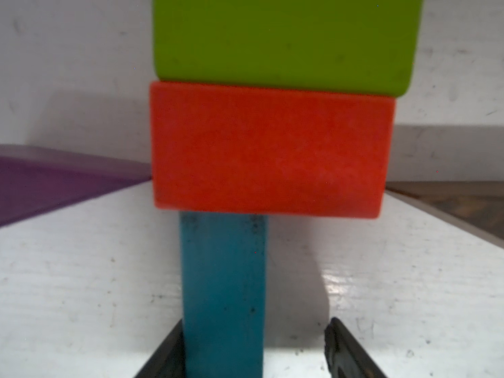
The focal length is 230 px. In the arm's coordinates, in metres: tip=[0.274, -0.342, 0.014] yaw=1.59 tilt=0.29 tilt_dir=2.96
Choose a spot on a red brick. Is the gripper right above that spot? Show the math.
Red brick: at (268, 151)
Spot straight below the gripper: (257, 328)
Error right in the image ≈ 0.000 m
Error up in the image ≈ 0.068 m
Image right, in the arm's axes = (cos(yaw), sin(yaw)) = (cos(1.59), sin(1.59)) = (-0.019, 1.000)
Image up, in the arm's axes = (-sin(yaw), cos(yaw)) = (-1.000, -0.019)
Move = error right × image right + error up × image up = 0.000 × (-0.019, 1.000) + 0.068 × (-1.000, -0.019) = (-0.068, -0.001) m
Goal = tip + move = (0.274, -0.342) + (-0.068, -0.001) = (0.206, -0.343) m
Distance to move = √((-0.068)² + (-0.001)²) = 0.068 m
Lined up (within 0.02 m)? 0.068 ≥ 0.02, so no
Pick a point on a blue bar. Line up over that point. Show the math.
Blue bar: at (222, 288)
Spot straight below the gripper: (257, 328)
Error right in the image ≈ -0.014 m
Error up in the image ≈ 0.025 m
Image right, in the arm's axes = (cos(yaw), sin(yaw)) = (cos(1.59), sin(1.59)) = (-0.019, 1.000)
Image up, in the arm's axes = (-sin(yaw), cos(yaw)) = (-1.000, -0.019)
Move = error right × image right + error up × image up = -0.014 × (-0.019, 1.000) + 0.025 × (-1.000, -0.019) = (-0.025, -0.014) m
Goal = tip + move = (0.274, -0.342) + (-0.025, -0.014) = (0.249, -0.356) m
Distance to move = √((-0.025)² + (-0.014)²) = 0.029 m
Lined up to begin with (within 0.02 m)? 0.029 ≥ 0.02, so no
